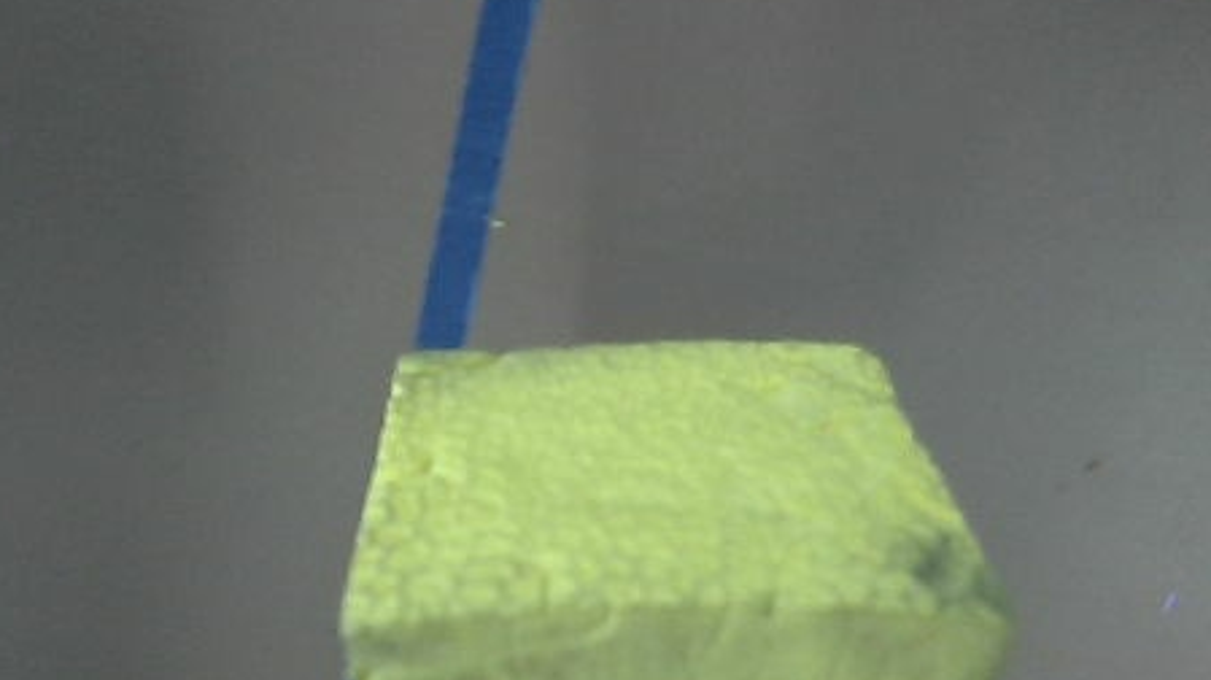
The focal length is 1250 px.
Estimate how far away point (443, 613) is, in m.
0.12
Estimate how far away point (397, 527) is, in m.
0.13
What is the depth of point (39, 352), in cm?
23.6
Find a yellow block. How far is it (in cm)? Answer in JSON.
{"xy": [672, 619], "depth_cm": 11.5}
